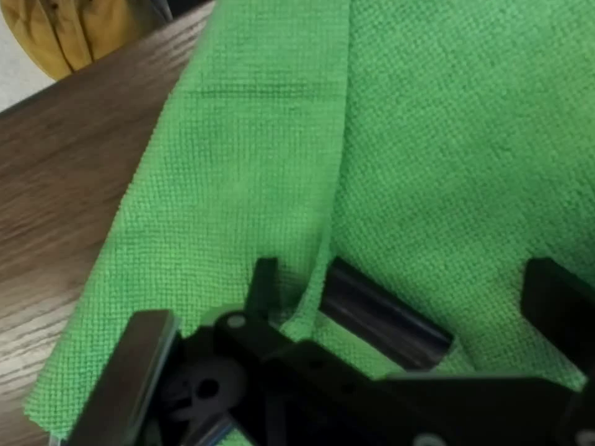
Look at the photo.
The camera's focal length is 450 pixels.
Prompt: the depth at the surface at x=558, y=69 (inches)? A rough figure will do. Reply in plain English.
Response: 6 in from the camera.

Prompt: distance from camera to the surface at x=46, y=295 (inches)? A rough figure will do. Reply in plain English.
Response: Estimated at 8 in.

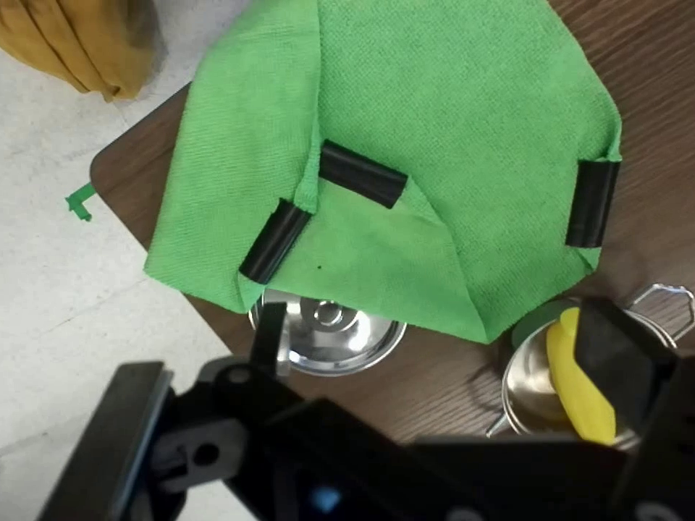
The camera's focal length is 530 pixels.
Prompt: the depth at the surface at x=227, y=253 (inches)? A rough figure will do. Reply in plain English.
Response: 12 in from the camera.

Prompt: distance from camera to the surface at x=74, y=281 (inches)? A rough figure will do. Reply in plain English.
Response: Estimated at 46 in.

